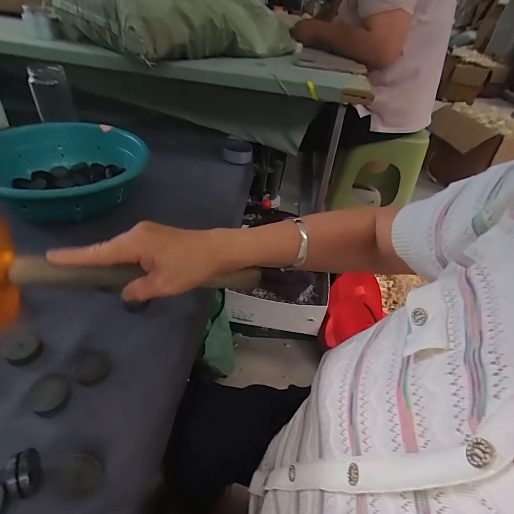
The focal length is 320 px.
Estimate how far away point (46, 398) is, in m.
0.31
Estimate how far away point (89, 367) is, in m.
0.34
